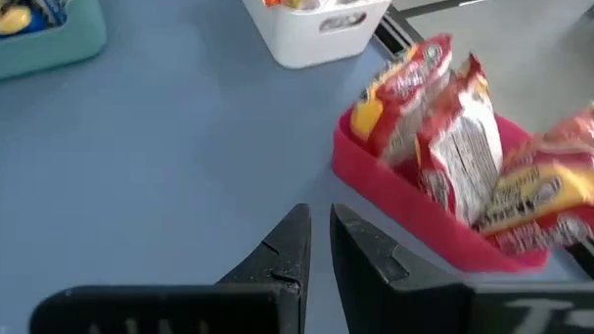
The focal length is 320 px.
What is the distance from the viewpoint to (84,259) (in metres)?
0.250

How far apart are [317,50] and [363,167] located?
0.531ft

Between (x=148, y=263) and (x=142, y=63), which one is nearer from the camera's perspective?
(x=148, y=263)

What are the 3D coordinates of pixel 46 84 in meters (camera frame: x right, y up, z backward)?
(-0.255, 0.084, -0.322)

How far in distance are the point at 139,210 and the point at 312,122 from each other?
7.45 inches

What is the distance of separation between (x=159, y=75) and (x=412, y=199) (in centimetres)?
28.8

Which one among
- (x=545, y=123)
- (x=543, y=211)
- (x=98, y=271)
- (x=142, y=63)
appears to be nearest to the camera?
(x=543, y=211)

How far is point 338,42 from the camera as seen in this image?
366 millimetres

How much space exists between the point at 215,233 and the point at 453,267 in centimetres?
21.7

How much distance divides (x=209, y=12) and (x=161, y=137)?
0.198m

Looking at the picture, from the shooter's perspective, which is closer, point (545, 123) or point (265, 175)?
point (265, 175)

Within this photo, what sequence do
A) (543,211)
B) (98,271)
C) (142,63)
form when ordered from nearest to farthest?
1. (543,211)
2. (98,271)
3. (142,63)

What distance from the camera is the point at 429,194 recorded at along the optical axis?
0.242m

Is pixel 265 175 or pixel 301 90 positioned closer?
pixel 265 175

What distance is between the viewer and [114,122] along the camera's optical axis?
0.312 meters

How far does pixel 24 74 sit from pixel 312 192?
31.7 cm

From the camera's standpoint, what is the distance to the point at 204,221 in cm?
27.9

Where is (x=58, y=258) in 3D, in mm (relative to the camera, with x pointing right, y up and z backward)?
(-187, -71, -248)

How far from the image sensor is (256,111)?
1.130 feet

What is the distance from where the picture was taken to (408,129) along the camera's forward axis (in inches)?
9.52

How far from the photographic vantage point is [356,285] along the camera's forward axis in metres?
0.085

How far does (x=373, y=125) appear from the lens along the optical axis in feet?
0.805

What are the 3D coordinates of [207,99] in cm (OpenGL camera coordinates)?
(-9.5, 7.2, -34.2)
